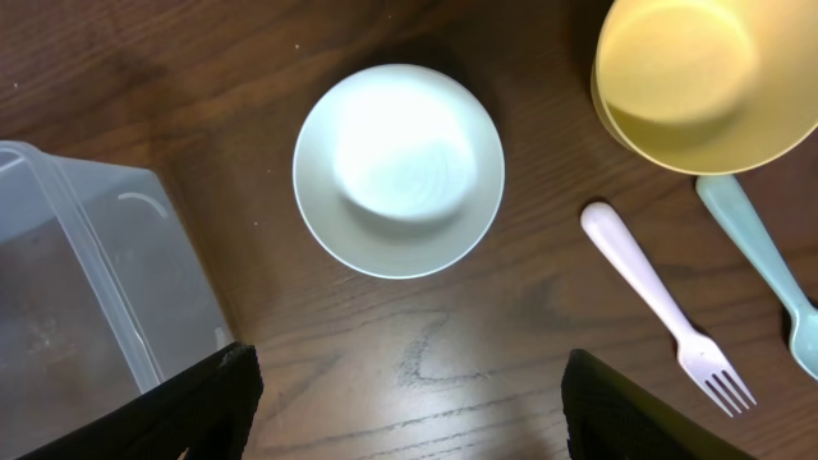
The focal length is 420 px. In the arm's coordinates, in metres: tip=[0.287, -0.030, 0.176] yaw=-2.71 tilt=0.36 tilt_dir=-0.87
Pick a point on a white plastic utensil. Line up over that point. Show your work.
White plastic utensil: pixel (703, 359)
Going straight down, the gripper lands at: (431, 269)
Gap right in the picture ≈ 0.176 m
Gap up in the picture ≈ -0.063 m
Picture right, in the arm's axes = (cos(yaw), sin(yaw)) = (cos(-2.71), sin(-2.71)) = (-0.908, -0.418)
Picture up, in the arm's axes = (-sin(yaw), cos(yaw)) = (0.418, -0.908)
Move = gap right * picture right + gap up * picture up = 0.176 * (-0.908, -0.418) + (-0.063) * (0.418, -0.908) = (-0.186, -0.016) m
Target = tip + move = (0.287, -0.030) + (-0.186, -0.016) = (0.101, -0.046) m
Length of the move = sqrt((-0.186)^2 + (-0.016)^2) = 0.187 m
Lined up already (within 0.02 m)? 0.187 >= 0.02, so no
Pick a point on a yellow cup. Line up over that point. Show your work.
Yellow cup: pixel (706, 76)
Going straight down, the gripper lands at: (431, 269)
Gap right in the picture ≈ 0.165 m
Gap up in the picture ≈ 0.117 m
Picture right, in the arm's axes = (cos(yaw), sin(yaw)) = (cos(-2.71), sin(-2.71)) = (-0.908, -0.418)
Picture up, in the arm's axes = (-sin(yaw), cos(yaw)) = (0.418, -0.908)
Move = gap right * picture right + gap up * picture up = 0.165 * (-0.908, -0.418) + 0.117 * (0.418, -0.908) = (-0.101, -0.175) m
Target = tip + move = (0.287, -0.030) + (-0.101, -0.175) = (0.186, -0.205) m
Length of the move = sqrt((-0.101)^2 + (-0.175)^2) = 0.202 m
Lined up already (within 0.02 m)? 0.202 >= 0.02, so no
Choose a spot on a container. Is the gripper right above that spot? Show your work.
Container: pixel (111, 320)
Going straight down, the gripper lands at: (431, 269)
Gap right in the picture ≈ -0.155 m
Gap up in the picture ≈ -0.020 m
Picture right, in the arm's axes = (cos(yaw), sin(yaw)) = (cos(-2.71), sin(-2.71)) = (-0.908, -0.418)
Picture up, in the arm's axes = (-sin(yaw), cos(yaw)) = (0.418, -0.908)
Move = gap right * picture right + gap up * picture up = -0.155 * (-0.908, -0.418) + (-0.020) * (0.418, -0.908) = (0.132, 0.083) m
Target = tip + move = (0.287, -0.030) + (0.132, 0.083) = (0.419, 0.053) m
Length of the move = sqrt(0.132^2 + 0.083^2) = 0.156 m
Lined up (within 0.02 m)? 0.156 >= 0.02, so no
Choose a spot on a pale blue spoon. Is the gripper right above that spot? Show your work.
Pale blue spoon: pixel (720, 191)
Going straight down, the gripper lands at: (431, 269)
Gap right in the picture ≈ 0.176 m
Gap up in the picture ≈ 0.047 m
Picture right, in the arm's axes = (cos(yaw), sin(yaw)) = (cos(-2.71), sin(-2.71)) = (-0.908, -0.418)
Picture up, in the arm's axes = (-sin(yaw), cos(yaw)) = (0.418, -0.908)
Move = gap right * picture right + gap up * picture up = 0.176 * (-0.908, -0.418) + 0.047 * (0.418, -0.908) = (-0.140, -0.116) m
Target = tip + move = (0.287, -0.030) + (-0.140, -0.116) = (0.147, -0.146) m
Length of the move = sqrt((-0.140)^2 + (-0.116)^2) = 0.182 m
Lined up (within 0.02 m)? 0.182 >= 0.02, so no
